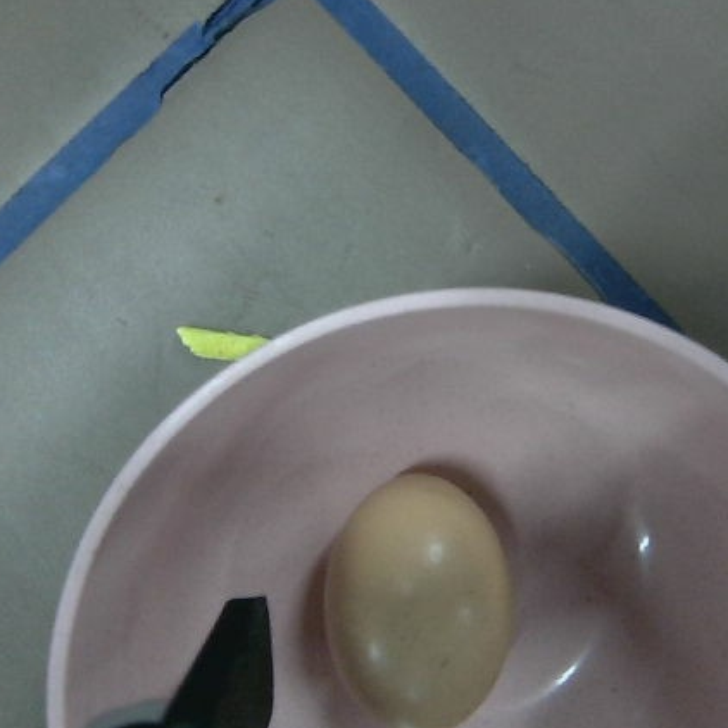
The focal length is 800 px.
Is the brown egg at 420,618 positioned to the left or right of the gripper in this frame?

left

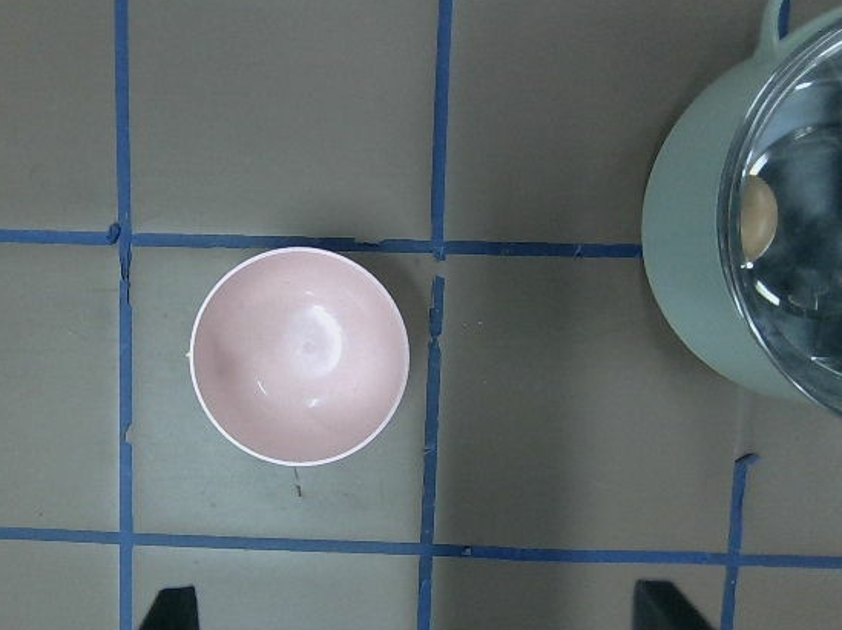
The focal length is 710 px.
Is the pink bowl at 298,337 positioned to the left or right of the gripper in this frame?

left

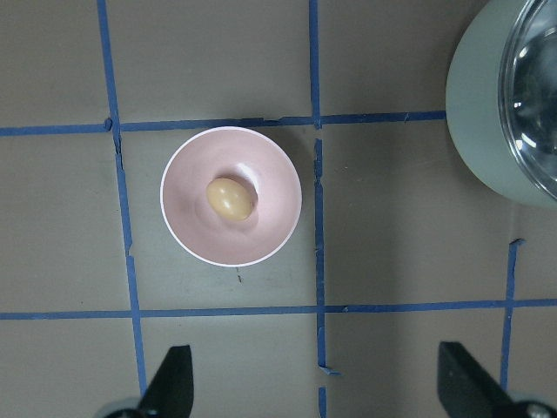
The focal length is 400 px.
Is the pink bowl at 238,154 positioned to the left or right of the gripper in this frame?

left

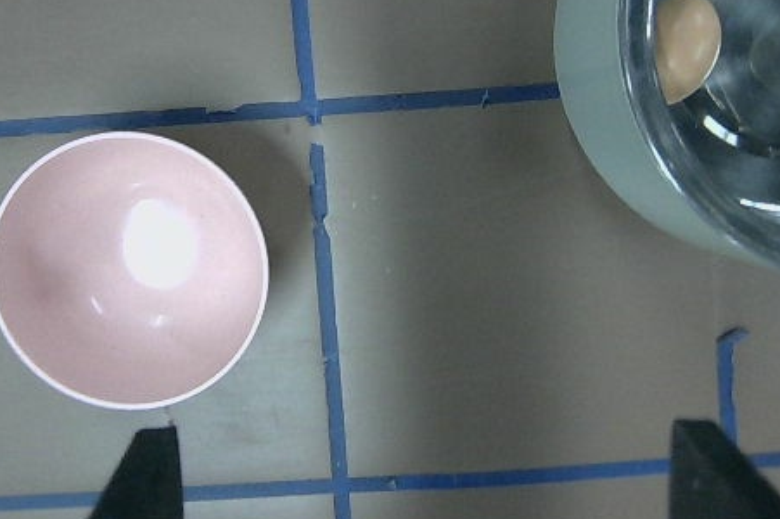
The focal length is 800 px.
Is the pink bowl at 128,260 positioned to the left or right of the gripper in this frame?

left

